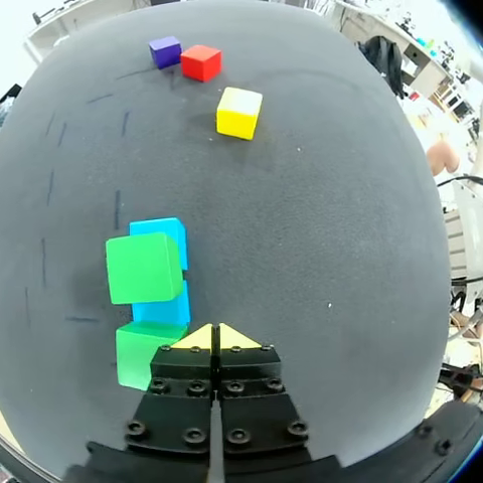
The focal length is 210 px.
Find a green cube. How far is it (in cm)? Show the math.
Pixel: (143, 262)
Opposite edges: (140, 235), (147, 301)
Span in pixels = √((147 - 140)² + (301 - 235)²) = 66 px
Real span ≈ 2.9 cm
Distance from the camera = focal length × real span / span in pixels = 210 × 2.9 / 66 = 9.2 cm
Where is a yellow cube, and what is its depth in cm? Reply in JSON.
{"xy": [239, 105], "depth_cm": 13.2}
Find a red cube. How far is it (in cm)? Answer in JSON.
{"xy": [192, 65], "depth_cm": 15.4}
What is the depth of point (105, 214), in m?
0.153
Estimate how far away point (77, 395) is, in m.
0.129
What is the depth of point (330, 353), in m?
0.135
